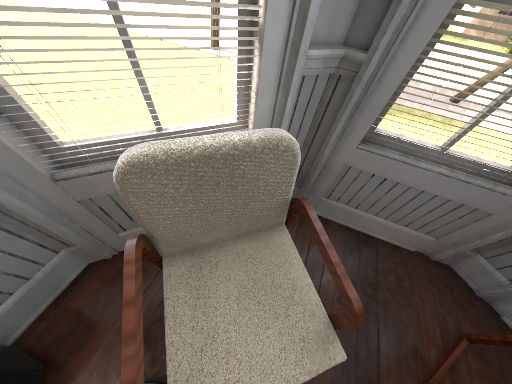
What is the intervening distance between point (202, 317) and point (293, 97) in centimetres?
80.3

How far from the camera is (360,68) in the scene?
0.65 meters

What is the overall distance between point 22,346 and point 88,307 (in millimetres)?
241

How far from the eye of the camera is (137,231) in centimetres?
96.8

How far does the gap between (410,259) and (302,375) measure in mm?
1169

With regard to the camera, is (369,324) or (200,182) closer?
(200,182)

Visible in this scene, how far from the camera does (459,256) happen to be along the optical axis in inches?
44.55

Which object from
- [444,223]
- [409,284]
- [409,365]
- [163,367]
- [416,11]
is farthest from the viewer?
[409,284]

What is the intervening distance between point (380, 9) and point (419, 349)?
1479 mm

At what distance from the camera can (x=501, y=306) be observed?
3.415 feet

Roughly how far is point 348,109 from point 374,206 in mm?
664

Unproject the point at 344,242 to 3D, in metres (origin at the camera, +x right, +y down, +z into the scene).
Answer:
(0.604, 0.345, 1.232)

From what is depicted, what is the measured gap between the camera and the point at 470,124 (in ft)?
2.38

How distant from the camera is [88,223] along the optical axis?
79.5 centimetres

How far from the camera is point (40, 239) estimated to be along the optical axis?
2.516 feet

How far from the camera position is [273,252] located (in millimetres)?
661

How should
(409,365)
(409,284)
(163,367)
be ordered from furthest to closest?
(409,284) > (409,365) > (163,367)

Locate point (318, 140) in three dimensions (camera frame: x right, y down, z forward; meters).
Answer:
(0.324, -0.267, 0.934)

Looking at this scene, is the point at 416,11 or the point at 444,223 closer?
the point at 416,11

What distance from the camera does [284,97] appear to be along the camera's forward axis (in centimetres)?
68.2

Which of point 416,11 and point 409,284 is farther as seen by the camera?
point 409,284

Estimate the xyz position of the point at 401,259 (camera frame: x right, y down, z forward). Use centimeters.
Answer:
(96.7, 44.9, 120.0)

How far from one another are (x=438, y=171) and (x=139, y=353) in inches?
48.78
